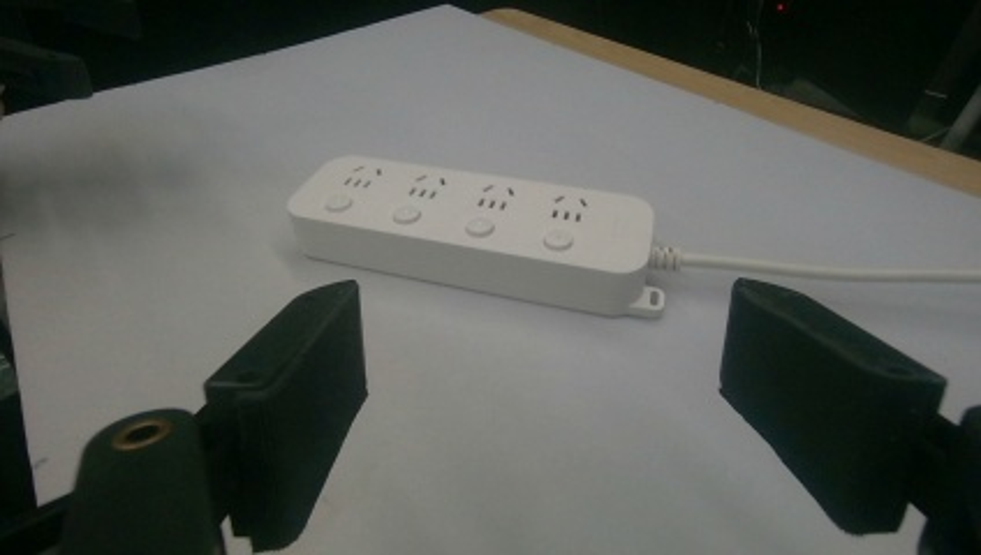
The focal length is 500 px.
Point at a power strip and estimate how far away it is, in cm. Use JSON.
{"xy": [533, 241], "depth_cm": 25.7}
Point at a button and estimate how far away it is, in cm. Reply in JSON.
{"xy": [482, 225], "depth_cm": 26.5}
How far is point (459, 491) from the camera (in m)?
0.195
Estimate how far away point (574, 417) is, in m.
0.218
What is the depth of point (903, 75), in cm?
157.8
